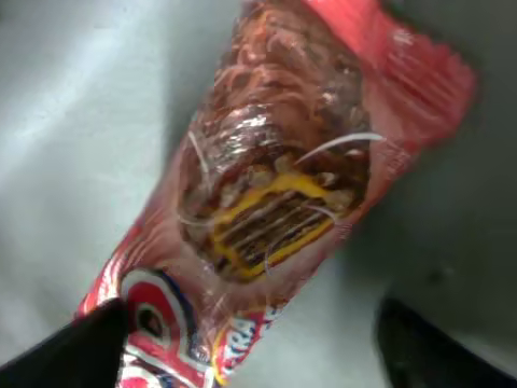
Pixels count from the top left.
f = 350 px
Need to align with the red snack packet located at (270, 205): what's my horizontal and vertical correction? 5 mm right and 40 mm up.
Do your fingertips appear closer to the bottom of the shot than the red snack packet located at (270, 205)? Yes.
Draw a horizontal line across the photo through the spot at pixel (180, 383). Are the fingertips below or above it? Above.
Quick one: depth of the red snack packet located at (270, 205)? 70 mm.
